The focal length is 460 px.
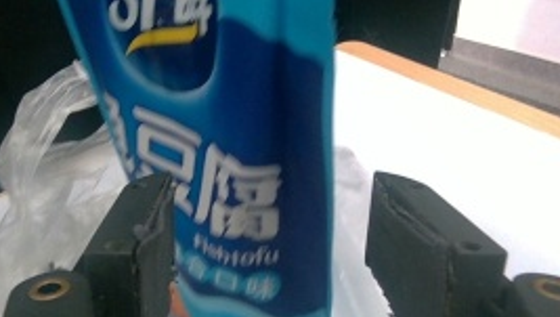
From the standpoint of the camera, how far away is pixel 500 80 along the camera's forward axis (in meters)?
1.691

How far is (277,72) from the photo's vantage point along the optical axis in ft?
0.448

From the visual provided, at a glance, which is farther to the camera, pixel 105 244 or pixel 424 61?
pixel 424 61

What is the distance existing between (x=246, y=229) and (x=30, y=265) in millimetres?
241

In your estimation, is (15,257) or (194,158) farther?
(15,257)

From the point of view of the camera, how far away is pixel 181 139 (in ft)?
0.570

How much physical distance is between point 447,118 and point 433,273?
1.278 feet

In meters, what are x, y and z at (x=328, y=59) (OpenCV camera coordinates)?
(0.013, -0.028, 0.133)

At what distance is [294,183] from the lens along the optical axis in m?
0.156

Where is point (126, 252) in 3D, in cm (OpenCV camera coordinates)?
(-2.4, 1.5, 6.9)

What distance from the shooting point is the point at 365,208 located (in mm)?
352

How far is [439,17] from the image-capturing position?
1.335 meters

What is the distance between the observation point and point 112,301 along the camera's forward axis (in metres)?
0.070

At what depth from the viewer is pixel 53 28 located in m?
1.058

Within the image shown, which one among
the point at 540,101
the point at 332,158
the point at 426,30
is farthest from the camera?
the point at 540,101

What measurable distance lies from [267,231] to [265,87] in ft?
0.190

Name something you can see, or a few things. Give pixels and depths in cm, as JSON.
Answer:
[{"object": "pouch", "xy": [231, 141], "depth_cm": 15.4}]

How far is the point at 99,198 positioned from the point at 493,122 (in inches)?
13.81
